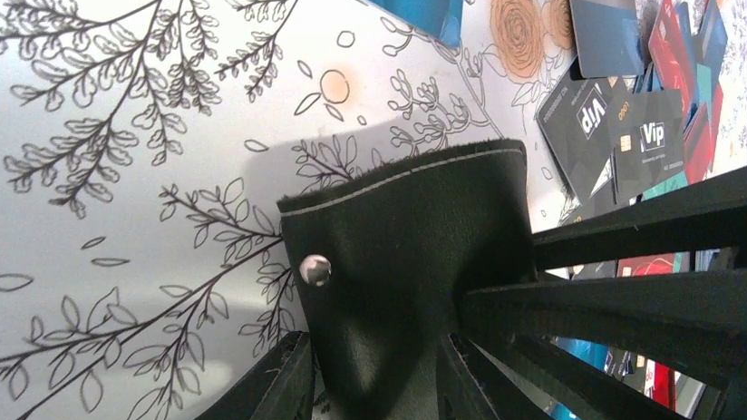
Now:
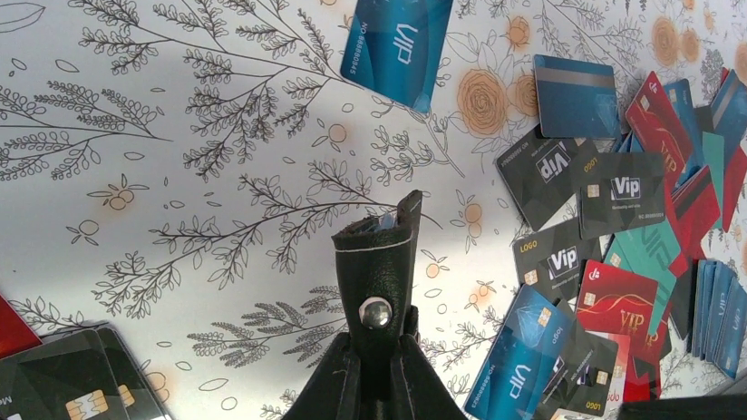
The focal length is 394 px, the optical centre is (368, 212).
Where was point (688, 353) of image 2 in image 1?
hidden
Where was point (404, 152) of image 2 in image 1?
[434, 113]
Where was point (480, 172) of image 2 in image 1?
[523, 134]
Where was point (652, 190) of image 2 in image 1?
[673, 135]
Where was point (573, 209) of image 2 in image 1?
[608, 168]
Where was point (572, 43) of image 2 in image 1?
out of view
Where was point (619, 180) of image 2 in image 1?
[647, 126]
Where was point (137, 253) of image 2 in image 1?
out of view
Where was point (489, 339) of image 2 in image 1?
hidden
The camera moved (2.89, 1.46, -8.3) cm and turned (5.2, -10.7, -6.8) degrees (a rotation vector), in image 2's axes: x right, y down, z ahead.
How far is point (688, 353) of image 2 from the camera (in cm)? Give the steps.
Same point in image 1: hidden, so can't triangulate
Estimated depth ≈ 34.6 cm
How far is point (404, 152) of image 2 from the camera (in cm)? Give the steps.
Same point in image 1: (434, 113)
Lens distortion: small
With the camera's turn undone = (434, 113) rotated by (-5.2, 10.7, 6.8) degrees = (521, 159)
Disparity in x = 521 - 404 = 117 px
Pixels from centre = 521 - 368 = 153 px
Depth = (focal length × move right - pixels from centre × move ahead) / disparity = (394 × 2.89 - 153 × (-8.3)) / 117 = (1138.66 - (-1269.9)) / 117 = 2408.56 / 117 = 20.6 cm
